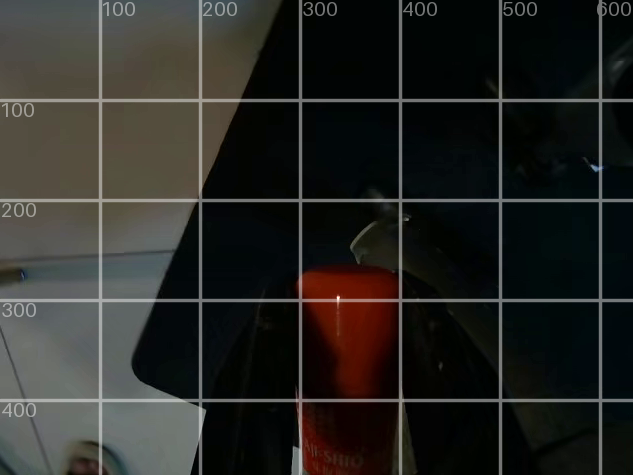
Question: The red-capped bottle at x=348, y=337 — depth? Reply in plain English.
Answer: 8.6cm, roughly.

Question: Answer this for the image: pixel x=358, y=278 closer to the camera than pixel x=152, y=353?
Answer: yes

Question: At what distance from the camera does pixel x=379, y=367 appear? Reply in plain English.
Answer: The camera is 8.7cm from pixel x=379, y=367.

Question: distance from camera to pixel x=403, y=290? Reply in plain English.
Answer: Depth: 9.3cm.

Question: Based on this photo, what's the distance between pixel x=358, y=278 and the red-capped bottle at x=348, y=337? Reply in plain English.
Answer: Estimated: 1.3cm.

